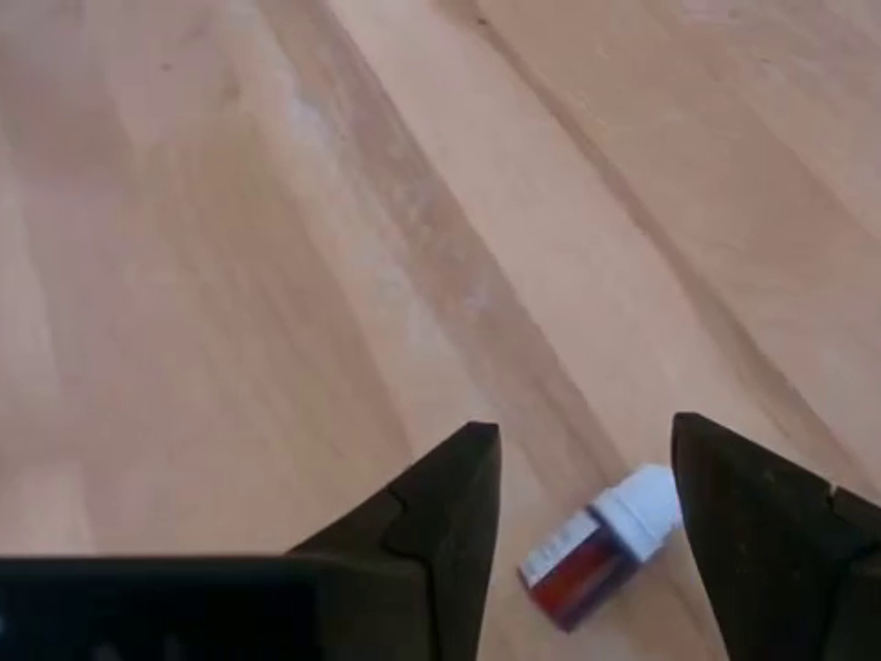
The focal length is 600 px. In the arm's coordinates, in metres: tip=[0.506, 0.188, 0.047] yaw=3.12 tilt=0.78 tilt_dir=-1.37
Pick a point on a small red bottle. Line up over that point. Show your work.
Small red bottle: pixel (608, 540)
Spot straight below the gripper: (611, 473)
Offset right in the image ~ 0.000 m
Offset up in the image ~ -0.017 m
Image right, in the arm's axes = (cos(yaw), sin(yaw)) = (cos(3.12), sin(3.12)) = (-1.000, 0.022)
Image up, in the arm's axes = (-sin(yaw), cos(yaw)) = (-0.022, -1.000)
Move = offset right * image right + offset up * image up = 0.000 * (-1.000, 0.022) + (-0.017) * (-0.022, -1.000) = (0.000, 0.017) m
New position = tip + move = (0.506, 0.188) + (0.000, 0.017) = (0.506, 0.205) m
Distance to move = sqrt(0.000**2 + 0.017**2) = 0.017 m
Already lined up (within 0.02 m)? 0.017 < 0.02, so yes
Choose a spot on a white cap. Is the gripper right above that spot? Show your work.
White cap: pixel (635, 505)
Spot straight below the gripper: (611, 473)
Offset right in the image ~ 0.007 m
Offset up in the image ~ -0.010 m
Image right, in the arm's axes = (cos(yaw), sin(yaw)) = (cos(3.12), sin(3.12)) = (-1.000, 0.022)
Image up, in the arm's axes = (-sin(yaw), cos(yaw)) = (-0.022, -1.000)
Move = offset right * image right + offset up * image up = 0.007 * (-1.000, 0.022) + (-0.010) * (-0.022, -1.000) = (-0.007, 0.010) m
New position = tip + move = (0.506, 0.188) + (-0.007, 0.010) = (0.499, 0.198) m
Distance to move = sqrt((-0.007)**2 + 0.010**2) = 0.012 m
Lined up (within 0.02 m)? 0.012 < 0.02, so yes
